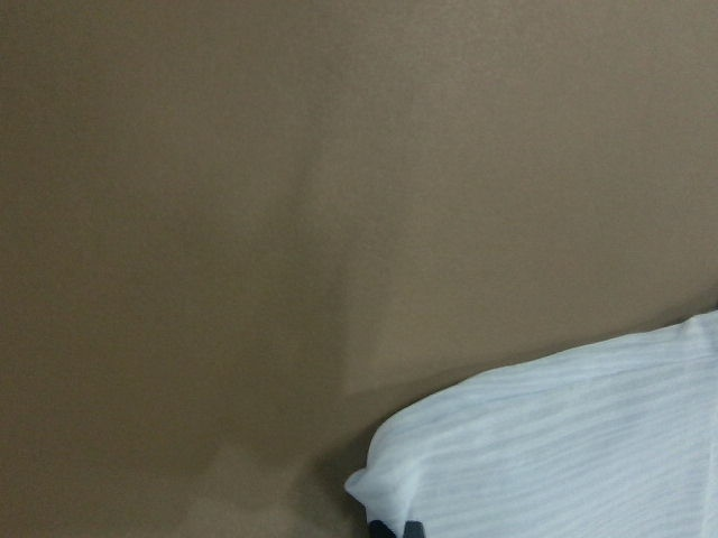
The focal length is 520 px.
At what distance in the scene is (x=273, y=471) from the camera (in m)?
0.145

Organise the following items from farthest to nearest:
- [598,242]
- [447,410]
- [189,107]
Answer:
[598,242]
[447,410]
[189,107]

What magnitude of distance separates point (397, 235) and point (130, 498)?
9.7 cm

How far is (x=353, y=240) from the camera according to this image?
0.144 metres

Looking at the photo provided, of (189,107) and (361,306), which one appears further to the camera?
(361,306)

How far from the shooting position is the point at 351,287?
0.146m

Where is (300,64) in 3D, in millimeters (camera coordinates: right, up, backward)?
(-15, 51, -129)

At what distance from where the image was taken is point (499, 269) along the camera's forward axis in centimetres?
17.0

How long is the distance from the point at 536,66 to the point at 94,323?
146 millimetres

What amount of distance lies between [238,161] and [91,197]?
33mm

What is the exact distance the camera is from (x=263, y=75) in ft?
0.413

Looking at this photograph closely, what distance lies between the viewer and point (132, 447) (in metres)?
0.127

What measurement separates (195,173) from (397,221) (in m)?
0.057

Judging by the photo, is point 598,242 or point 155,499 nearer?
point 155,499

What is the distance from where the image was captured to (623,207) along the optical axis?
7.61 inches

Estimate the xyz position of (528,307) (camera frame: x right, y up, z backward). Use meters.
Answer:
(0.058, -0.012, -0.178)

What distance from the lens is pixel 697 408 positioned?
21.7cm

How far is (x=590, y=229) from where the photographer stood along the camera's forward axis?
18.7 centimetres

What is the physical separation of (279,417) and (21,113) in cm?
9.4

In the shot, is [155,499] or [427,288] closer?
[155,499]

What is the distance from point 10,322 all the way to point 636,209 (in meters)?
0.201

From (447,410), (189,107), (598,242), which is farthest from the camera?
(598,242)

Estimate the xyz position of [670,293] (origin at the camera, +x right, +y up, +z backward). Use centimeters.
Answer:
(12.8, -0.9, -21.5)
